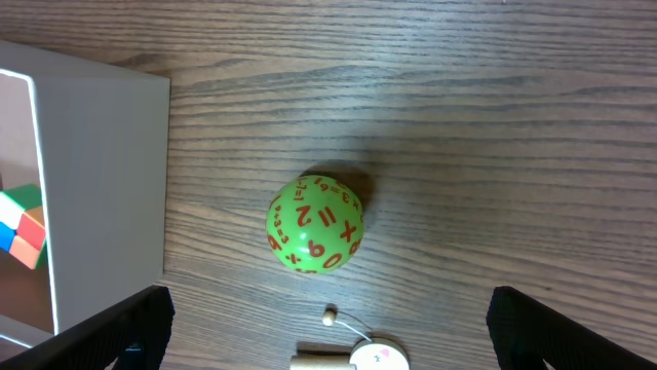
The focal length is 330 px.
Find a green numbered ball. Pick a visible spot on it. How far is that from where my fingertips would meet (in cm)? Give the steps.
Where the fingertips would meet: pixel (324, 306), depth ≈ 9.5 cm
Green numbered ball: pixel (315, 227), depth ≈ 19.4 cm
Forward = object depth - fingertip depth = 19.4 - 9.5 = 9.9 cm
Right of the fingertips ≈ -0.6 cm
Down from the fingertips ≈ -0.9 cm
Total distance = sqrt(forward^2 + right^2 + down^2) = sqrt(9.9^2 + (-0.6)^2 + (-0.9)^2) = 10.0 cm
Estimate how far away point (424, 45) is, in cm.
21.0
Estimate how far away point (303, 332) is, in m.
0.299
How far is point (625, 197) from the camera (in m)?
0.210
